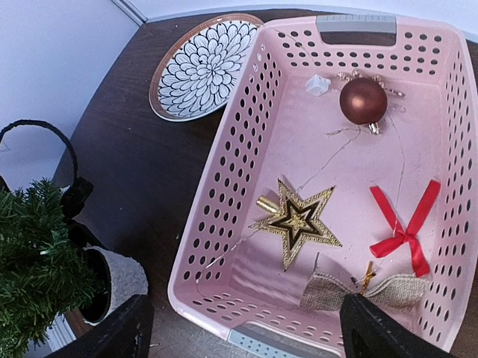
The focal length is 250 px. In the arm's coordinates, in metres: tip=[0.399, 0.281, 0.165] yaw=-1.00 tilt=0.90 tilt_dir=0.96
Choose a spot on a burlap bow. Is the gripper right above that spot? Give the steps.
Burlap bow: at (373, 289)
Spot straight below the gripper: (313, 291)
Gap right in the picture ~ 0.054 m
Gap up in the picture ~ -0.004 m
Picture right, in the arm's axes = (cos(yaw), sin(yaw)) = (cos(-1.00), sin(-1.00)) = (0.540, -0.841)
Picture up, in the arm's axes = (-sin(yaw), cos(yaw)) = (0.841, 0.540)
Move = gap right * picture right + gap up * picture up = 0.054 * (0.540, -0.841) + (-0.004) * (0.841, 0.540) = (0.026, -0.048) m
New position = tip + move = (0.399, 0.281) + (0.026, -0.048) = (0.425, 0.233) m
Distance to move = sqrt(0.026**2 + (-0.048)**2) = 0.055 m
Lined up (within 0.02 m)? 0.055 >= 0.02, so no
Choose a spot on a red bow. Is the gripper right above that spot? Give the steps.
Red bow: at (405, 238)
Spot straight below the gripper: (313, 291)
Gap right in the picture ~ 0.089 m
Gap up in the picture ~ 0.037 m
Picture right, in the arm's axes = (cos(yaw), sin(yaw)) = (cos(-1.00), sin(-1.00)) = (0.540, -0.841)
Picture up, in the arm's axes = (-sin(yaw), cos(yaw)) = (0.841, 0.540)
Move = gap right * picture right + gap up * picture up = 0.089 * (0.540, -0.841) + 0.037 * (0.841, 0.540) = (0.079, -0.055) m
New position = tip + move = (0.399, 0.281) + (0.079, -0.055) = (0.478, 0.226) m
Distance to move = sqrt(0.079**2 + (-0.055)**2) = 0.096 m
Lined up (within 0.02 m)? 0.096 >= 0.02, so no
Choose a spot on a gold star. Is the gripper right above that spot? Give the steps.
Gold star: at (296, 221)
Spot straight below the gripper: (313, 291)
Gap right in the picture ~ -0.013 m
Gap up in the picture ~ 0.069 m
Picture right, in the arm's axes = (cos(yaw), sin(yaw)) = (cos(-1.00), sin(-1.00)) = (0.540, -0.841)
Picture up, in the arm's axes = (-sin(yaw), cos(yaw)) = (0.841, 0.540)
Move = gap right * picture right + gap up * picture up = -0.013 * (0.540, -0.841) + 0.069 * (0.841, 0.540) = (0.051, 0.048) m
New position = tip + move = (0.399, 0.281) + (0.051, 0.048) = (0.450, 0.329) m
Distance to move = sqrt(0.051**2 + 0.048**2) = 0.070 m
Lined up (within 0.02 m)? 0.070 >= 0.02, so no
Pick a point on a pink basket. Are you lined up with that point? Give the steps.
Pink basket: at (231, 171)
Spot straight below the gripper: (313, 291)
Gap right in the picture ~ -0.059 m
Gap up in the picture ~ 0.112 m
Picture right, in the arm's axes = (cos(yaw), sin(yaw)) = (cos(-1.00), sin(-1.00)) = (0.540, -0.841)
Picture up, in the arm's axes = (-sin(yaw), cos(yaw)) = (0.841, 0.540)
Move = gap right * picture right + gap up * picture up = -0.059 * (0.540, -0.841) + 0.112 * (0.841, 0.540) = (0.062, 0.110) m
New position = tip + move = (0.399, 0.281) + (0.062, 0.110) = (0.461, 0.391) m
Distance to move = sqrt(0.062**2 + 0.110**2) = 0.126 m
Lined up (within 0.02 m)? 0.126 >= 0.02, so no
